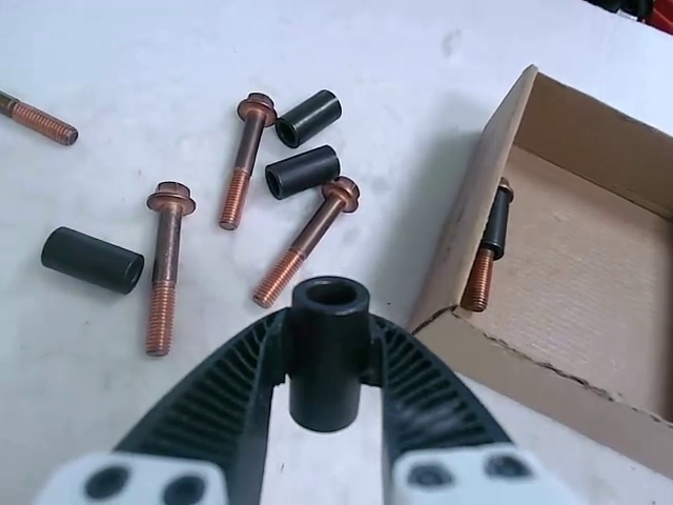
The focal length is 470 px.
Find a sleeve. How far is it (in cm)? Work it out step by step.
Location: (328, 384)
Edge pixels: (329, 277), (329, 431)
Size in pixels = 431 - 277 = 154 px
True size ~ 4.2 cm
Depth = focal length * true size / size in pixels = 470 * 4.2 / 154 = 12.8 cm
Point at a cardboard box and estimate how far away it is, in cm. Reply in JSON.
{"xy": [473, 210], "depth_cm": 20.9}
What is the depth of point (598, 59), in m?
0.363
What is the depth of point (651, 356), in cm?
24.7
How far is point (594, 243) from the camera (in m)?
0.272
